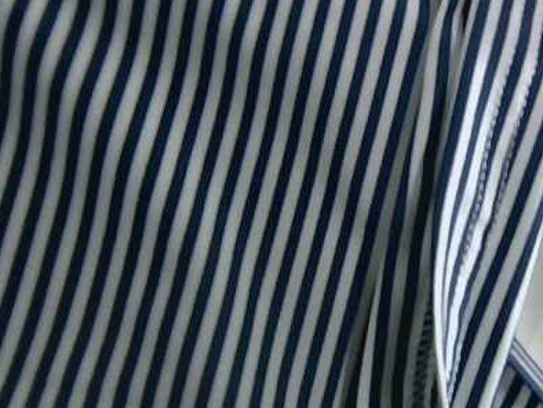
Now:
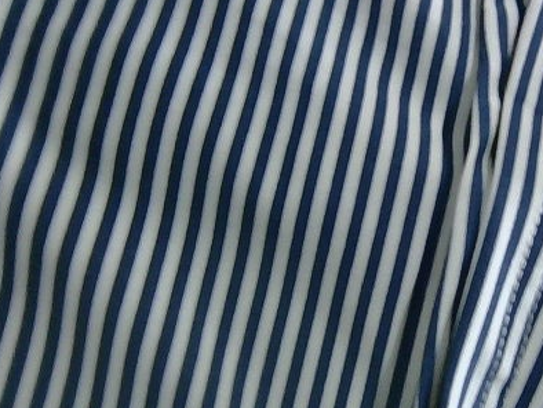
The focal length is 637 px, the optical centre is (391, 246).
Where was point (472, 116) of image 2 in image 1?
out of view
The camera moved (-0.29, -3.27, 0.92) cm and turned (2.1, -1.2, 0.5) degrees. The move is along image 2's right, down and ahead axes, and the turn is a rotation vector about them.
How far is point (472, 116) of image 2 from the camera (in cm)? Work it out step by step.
Same point in image 1: out of view, so can't triangulate
Depth by eye ≈ 16.3 cm
